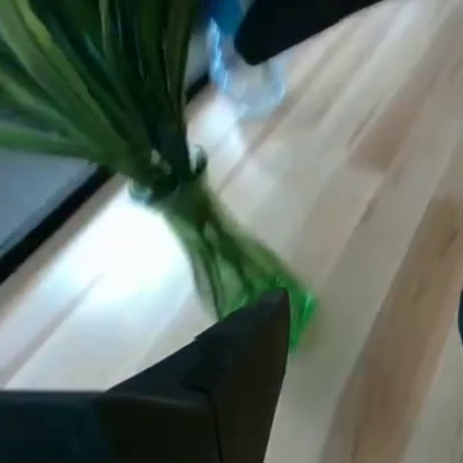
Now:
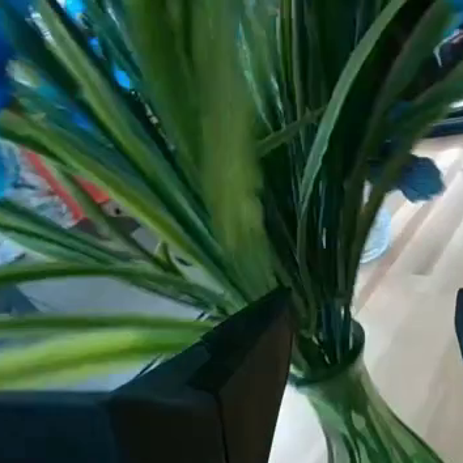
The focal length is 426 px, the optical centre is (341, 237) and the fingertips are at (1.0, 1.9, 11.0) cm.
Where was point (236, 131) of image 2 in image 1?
out of view
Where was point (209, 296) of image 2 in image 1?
[50, 120]
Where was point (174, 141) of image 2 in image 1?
out of view
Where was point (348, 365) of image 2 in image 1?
[191, 184]
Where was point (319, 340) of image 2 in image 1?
[155, 160]
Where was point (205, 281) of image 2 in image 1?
[39, 106]
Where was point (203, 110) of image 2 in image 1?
out of view
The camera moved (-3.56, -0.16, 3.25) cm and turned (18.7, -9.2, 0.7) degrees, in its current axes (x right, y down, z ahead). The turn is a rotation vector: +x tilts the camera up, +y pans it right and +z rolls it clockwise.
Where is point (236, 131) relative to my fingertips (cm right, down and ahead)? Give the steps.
In image 1: out of view, so can't triangulate
Estimated depth ≈ 11.3 cm
Right of the camera = (x - centre x) × depth / focal length = (236 - 341) × 11.3 / 426 = -2.8 cm
Down from the camera = (y - centre y) × depth / focal length = (131 - 237) × 11.3 / 426 = -2.8 cm
From the fingertips = (right, down, depth) - fingertips = (-2.8, -2.8, 11.3) - (1.0, 1.9, 11.0) = (-3.8, -4.7, 0.3) cm
Would closing now pinch that exact spot? no
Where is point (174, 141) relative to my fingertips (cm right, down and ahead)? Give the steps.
In image 1: out of view, so can't triangulate
Estimated depth ≈ 11.2 cm
Right of the camera = (x - centre x) × depth / focal length = (174 - 341) × 11.2 / 426 = -4.4 cm
Down from the camera = (y - centre y) × depth / focal length = (141 - 237) × 11.2 / 426 = -2.5 cm
From the fingertips = (right, down, depth) - fingertips = (-4.4, -2.5, 11.2) - (1.0, 1.9, 11.0) = (-5.4, -4.4, 0.2) cm
Would closing now pinch that exact spot? no
